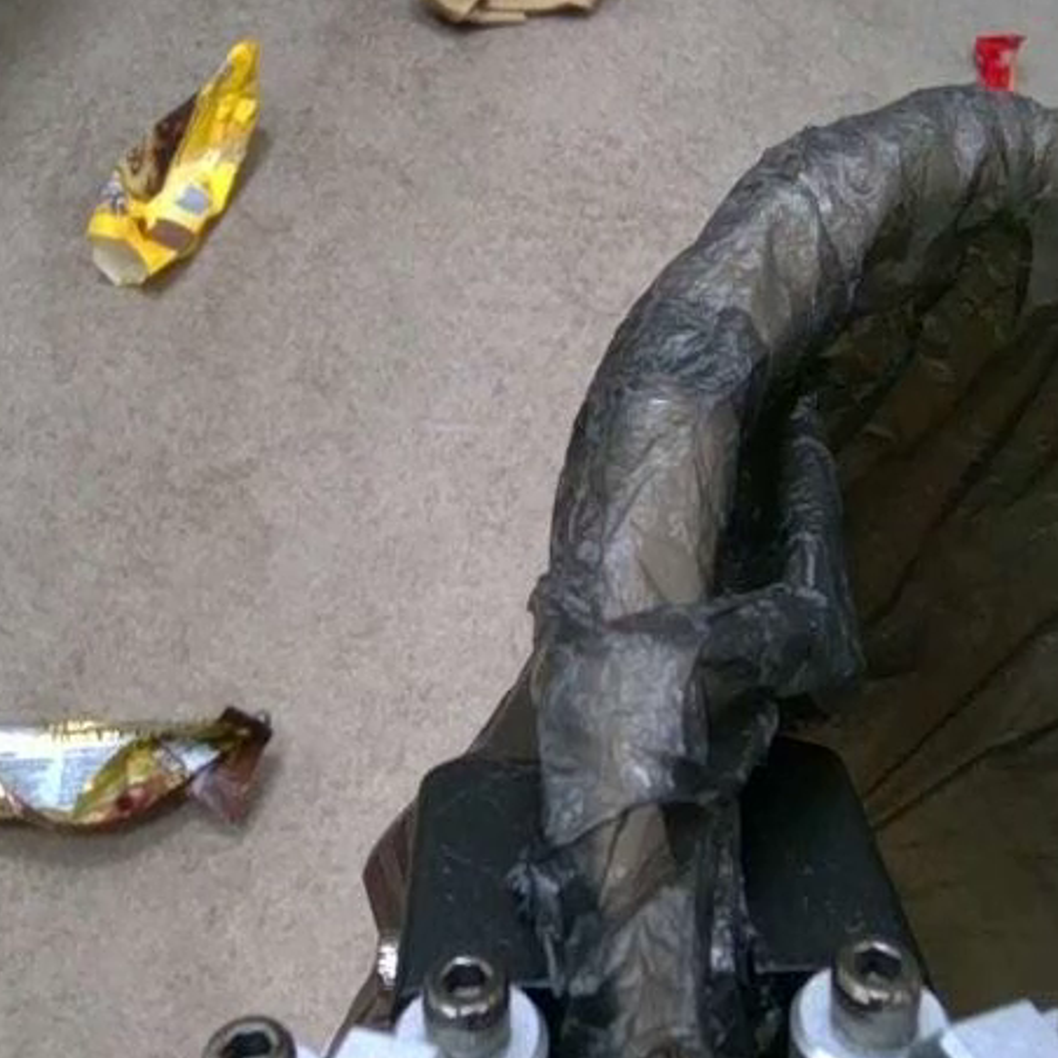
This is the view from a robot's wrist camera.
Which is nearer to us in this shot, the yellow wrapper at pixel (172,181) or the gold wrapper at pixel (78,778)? That would be the gold wrapper.
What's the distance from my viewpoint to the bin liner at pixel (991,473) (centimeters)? Roughly 18.7 cm from the viewpoint.
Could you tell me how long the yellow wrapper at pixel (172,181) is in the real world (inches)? Around 6.2 in, longest side.
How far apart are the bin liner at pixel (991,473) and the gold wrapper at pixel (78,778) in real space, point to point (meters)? It comes to 0.473 m.
